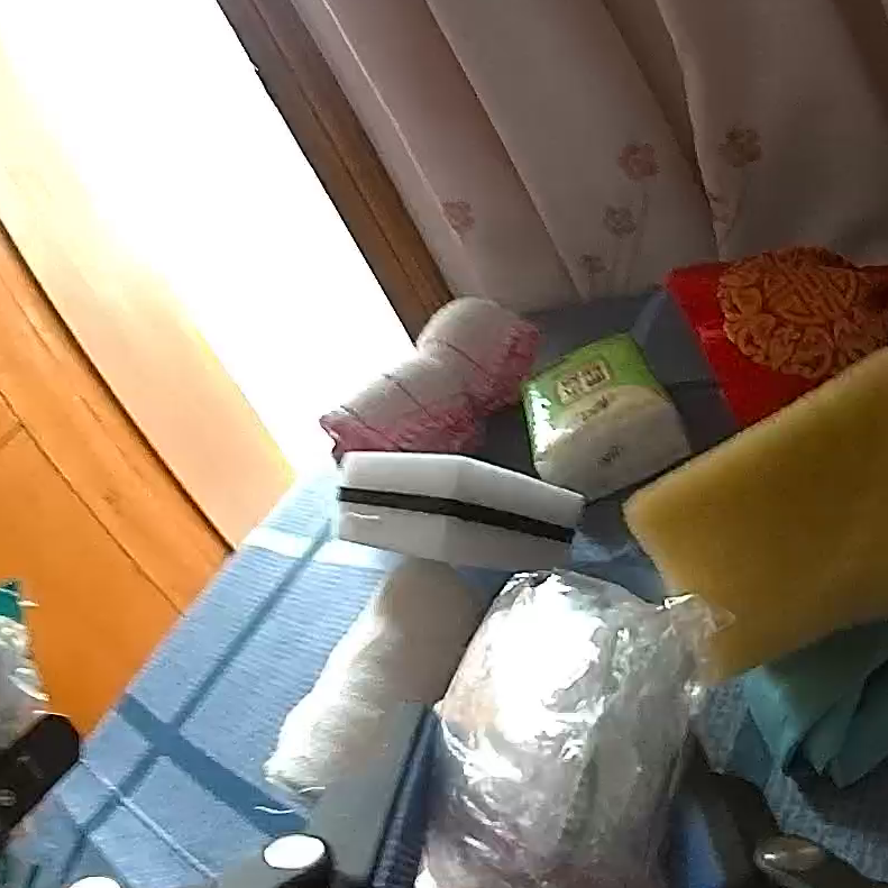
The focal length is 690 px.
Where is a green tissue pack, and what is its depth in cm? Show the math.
Pixel: (603, 411)
Opposite edges: (531, 454), (663, 388)
Apparent size = sqrt((663 - 531)^2 + (454 - 388)^2) = 148 px
Real size: about 4.9 cm
Depth = focal length * real size / apparent size = 690 * 4.9 / 148 = 22.8 cm
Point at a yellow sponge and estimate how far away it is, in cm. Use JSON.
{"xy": [822, 501], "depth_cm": 10.5}
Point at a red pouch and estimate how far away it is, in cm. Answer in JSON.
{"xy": [799, 321], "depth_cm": 20.7}
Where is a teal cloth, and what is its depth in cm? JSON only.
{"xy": [878, 692], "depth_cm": 13.1}
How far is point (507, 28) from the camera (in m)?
0.248
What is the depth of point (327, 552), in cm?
28.8
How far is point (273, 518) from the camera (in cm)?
33.8
